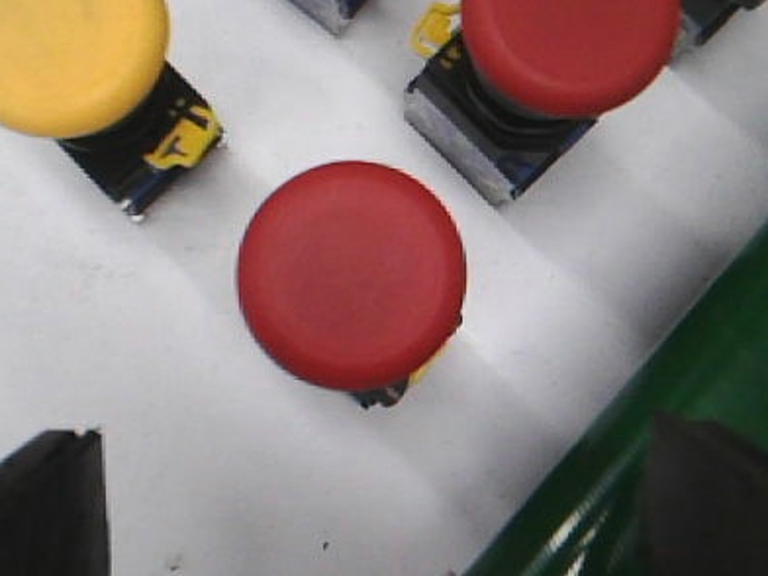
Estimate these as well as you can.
How wide is the red button at (353, 275), for grasping purposes (centimetres)?
Answer: 3.7 centimeters.
Estimate the distance from the camera to the yellow button at (55, 26). Use centimetres.
Answer: 16.5 centimeters.
